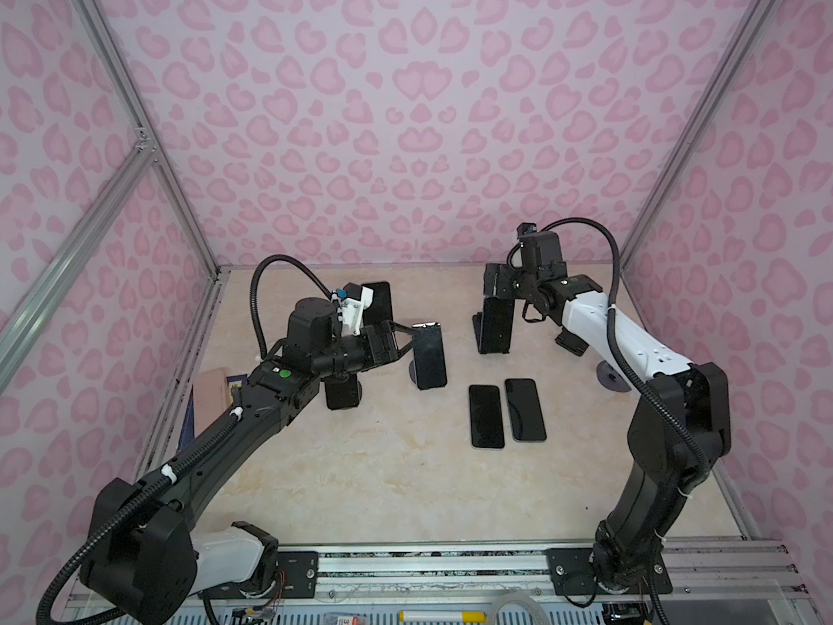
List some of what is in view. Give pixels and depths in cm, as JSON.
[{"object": "left diagonal aluminium strut", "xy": [148, 148], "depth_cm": 91.3}]
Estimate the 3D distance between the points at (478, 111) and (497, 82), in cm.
6.7
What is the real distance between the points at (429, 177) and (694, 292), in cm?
68.2
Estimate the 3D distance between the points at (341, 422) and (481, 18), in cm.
85.0
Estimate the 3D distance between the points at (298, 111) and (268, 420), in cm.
68.6
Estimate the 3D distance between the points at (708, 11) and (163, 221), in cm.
120.4
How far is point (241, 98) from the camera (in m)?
0.899
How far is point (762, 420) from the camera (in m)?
0.829
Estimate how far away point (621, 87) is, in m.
0.898
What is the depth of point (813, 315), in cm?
72.4
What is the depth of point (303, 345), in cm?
60.3
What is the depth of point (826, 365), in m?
0.698
